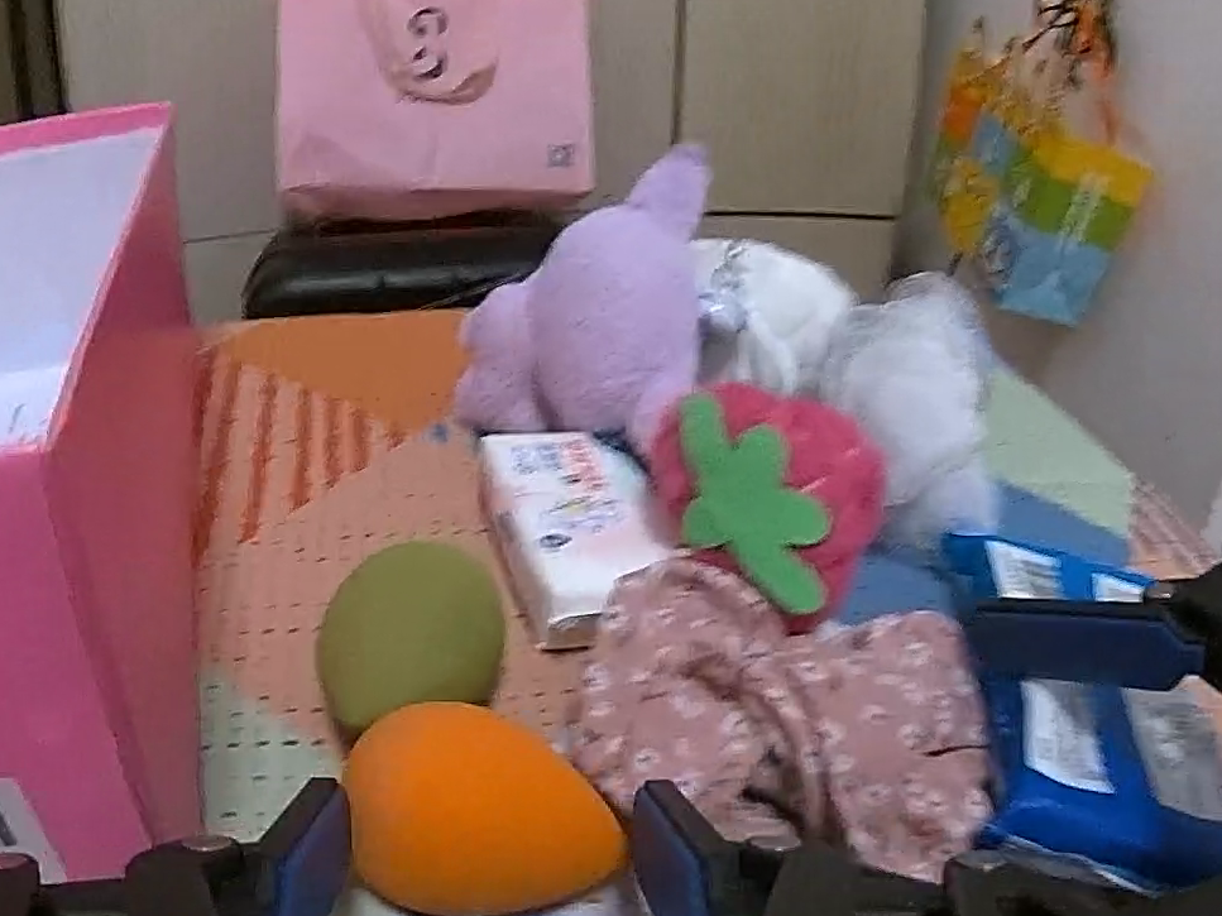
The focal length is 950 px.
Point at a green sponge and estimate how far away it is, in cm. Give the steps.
Location: (410, 633)
Edges: (316, 661), (503, 606)
Apparent size = sqrt((503 - 316)**2 + (661 - 606)**2) = 195 px
Actual size ~ 4.2 cm
Distance from the camera = focal length * actual size / apparent size = 950 * 4.2 / 195 = 20.5 cm
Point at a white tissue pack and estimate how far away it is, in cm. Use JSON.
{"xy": [574, 521], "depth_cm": 24.9}
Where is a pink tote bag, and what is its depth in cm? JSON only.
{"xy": [434, 92], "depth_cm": 84.1}
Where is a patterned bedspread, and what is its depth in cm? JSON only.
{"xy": [269, 557], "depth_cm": 27.0}
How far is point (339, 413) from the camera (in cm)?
33.8
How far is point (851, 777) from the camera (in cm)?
16.2
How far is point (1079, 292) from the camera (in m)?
0.756
